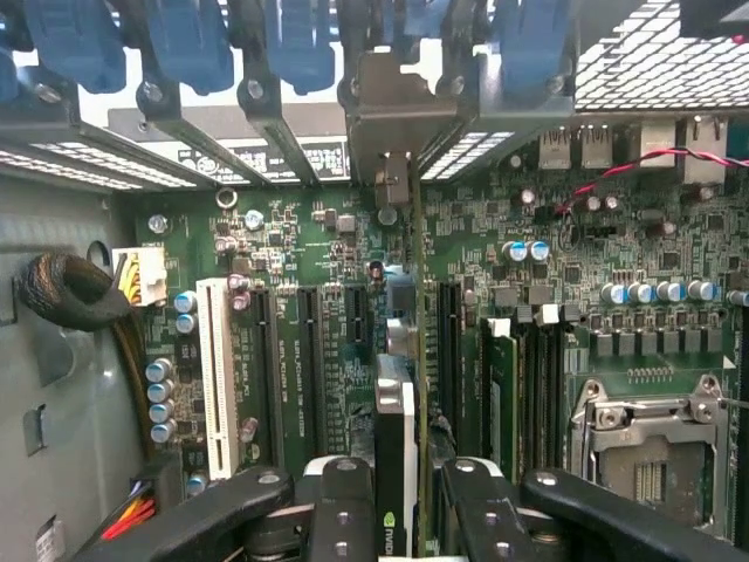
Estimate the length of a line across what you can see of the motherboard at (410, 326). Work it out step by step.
True span ≈ 26.6 cm
Edge pixels: (161, 306), (737, 354)
Span in the image = √((737 − 161)² + (354 − 306)²) = 578 px
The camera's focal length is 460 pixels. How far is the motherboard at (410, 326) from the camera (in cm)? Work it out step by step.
Depth = focal length × true span ÷ span in the image = 460 × 26.6 ÷ 578 = 21.2 cm
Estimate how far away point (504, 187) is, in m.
0.20
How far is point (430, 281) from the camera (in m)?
0.21
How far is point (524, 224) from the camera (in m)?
0.20
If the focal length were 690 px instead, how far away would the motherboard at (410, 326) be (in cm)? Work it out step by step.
Depth = focal length × true span ÷ span in the image = 690 × 26.6 ÷ 578 = 31.8 cm
